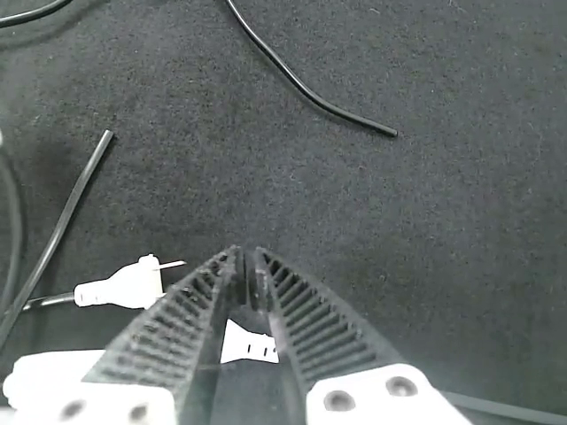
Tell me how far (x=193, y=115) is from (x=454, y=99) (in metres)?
0.141

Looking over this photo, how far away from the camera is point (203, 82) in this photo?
22.4 centimetres

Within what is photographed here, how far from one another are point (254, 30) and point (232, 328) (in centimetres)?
16.6

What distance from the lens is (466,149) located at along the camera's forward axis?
8.26 inches

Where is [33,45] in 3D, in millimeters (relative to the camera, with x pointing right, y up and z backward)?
(-142, 93, -233)

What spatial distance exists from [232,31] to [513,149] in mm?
167

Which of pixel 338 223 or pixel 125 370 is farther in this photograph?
pixel 338 223

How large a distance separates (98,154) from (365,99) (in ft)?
0.474

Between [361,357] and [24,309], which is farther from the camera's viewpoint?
[24,309]

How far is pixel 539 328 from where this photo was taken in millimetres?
182

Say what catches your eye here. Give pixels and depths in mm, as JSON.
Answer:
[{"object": "loose two-prong plug", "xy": [120, 288], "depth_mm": 184}]

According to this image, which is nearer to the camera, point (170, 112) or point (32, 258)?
point (32, 258)

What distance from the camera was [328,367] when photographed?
85mm

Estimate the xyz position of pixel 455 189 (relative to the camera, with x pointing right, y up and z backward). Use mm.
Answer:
(89, 9, -203)

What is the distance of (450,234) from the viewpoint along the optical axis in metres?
0.196

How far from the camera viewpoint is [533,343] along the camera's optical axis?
0.180 m

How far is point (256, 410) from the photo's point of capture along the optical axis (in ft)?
0.571

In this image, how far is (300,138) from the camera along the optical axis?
0.213 meters
